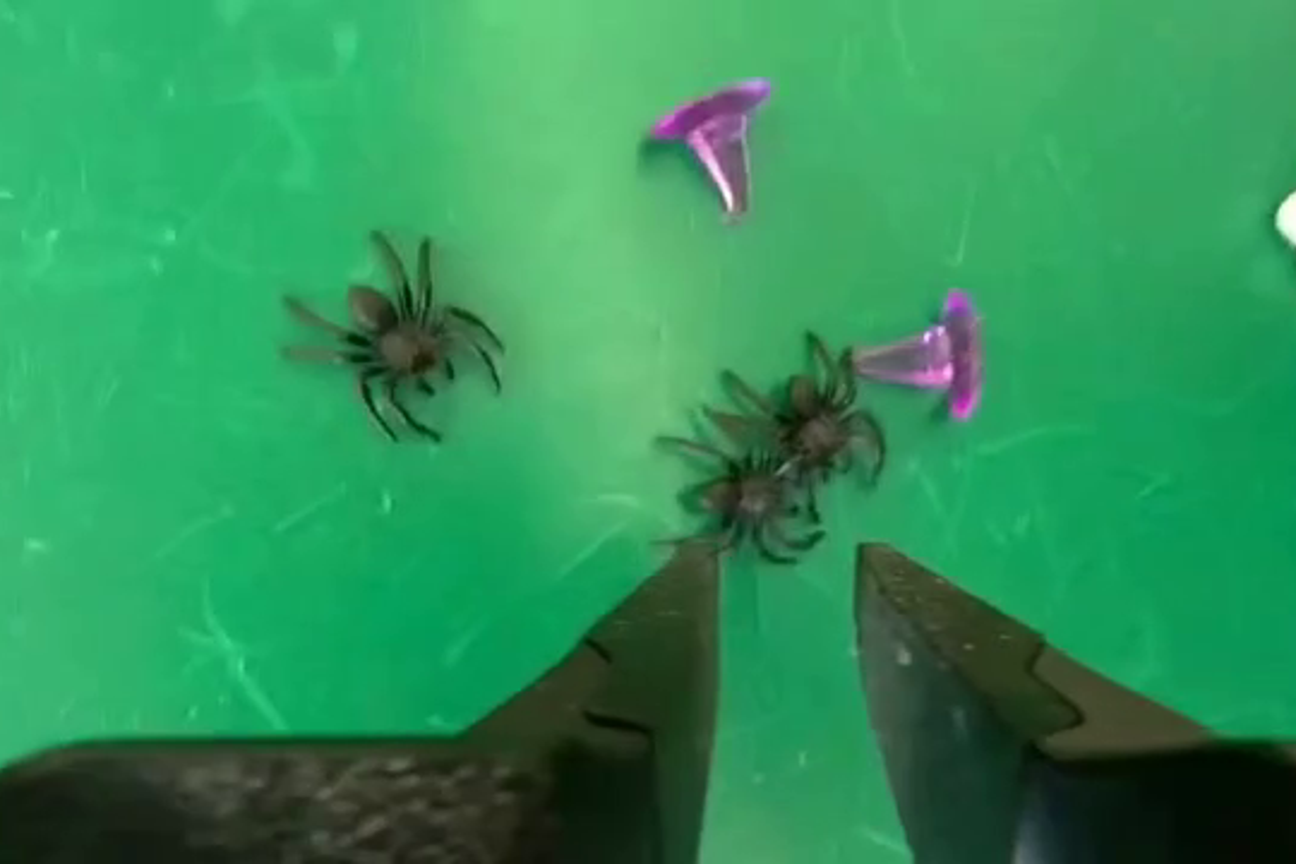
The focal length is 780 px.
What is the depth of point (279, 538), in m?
0.120
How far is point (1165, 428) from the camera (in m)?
0.168
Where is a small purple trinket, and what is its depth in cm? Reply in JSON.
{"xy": [934, 361], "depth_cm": 15.3}
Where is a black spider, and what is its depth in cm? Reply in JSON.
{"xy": [747, 493], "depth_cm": 14.1}
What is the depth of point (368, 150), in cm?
12.7
